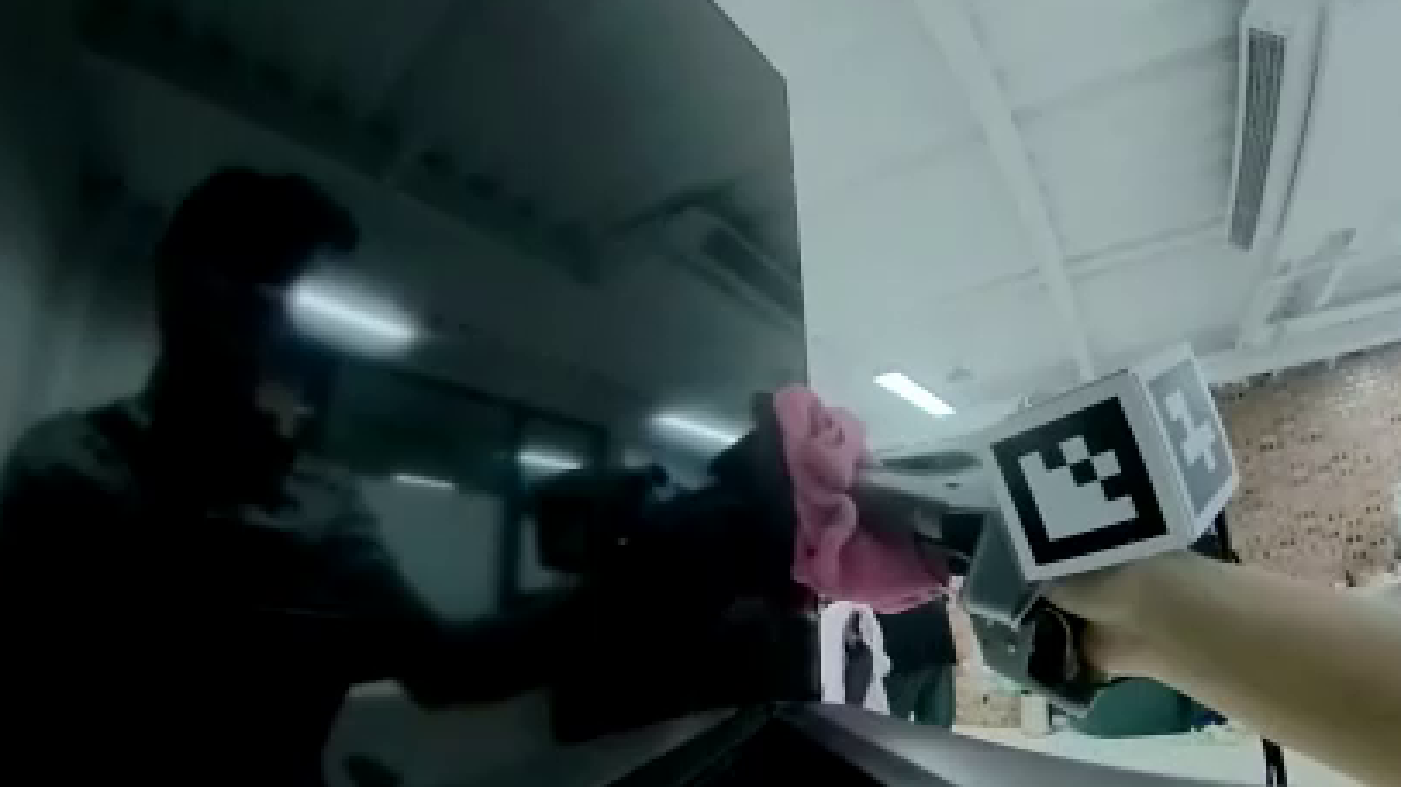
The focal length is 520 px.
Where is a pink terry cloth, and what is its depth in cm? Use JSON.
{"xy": [823, 443], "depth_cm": 28.7}
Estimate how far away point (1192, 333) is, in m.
2.983
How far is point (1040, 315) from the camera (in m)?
3.016
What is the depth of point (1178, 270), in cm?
236.1
